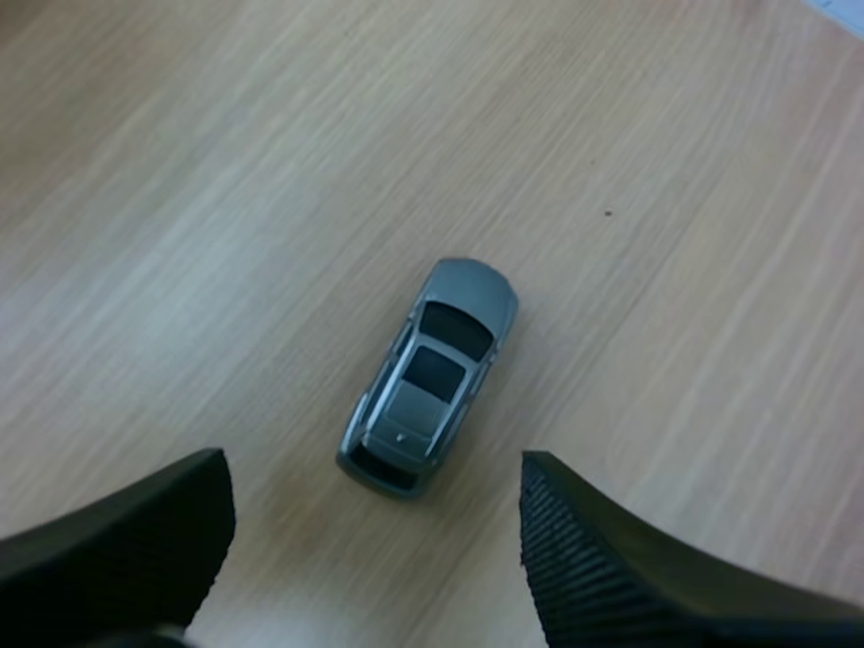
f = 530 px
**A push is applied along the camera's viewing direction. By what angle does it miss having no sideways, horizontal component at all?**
13°

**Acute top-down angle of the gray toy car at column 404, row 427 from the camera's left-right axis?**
62°

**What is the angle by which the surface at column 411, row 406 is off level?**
4°

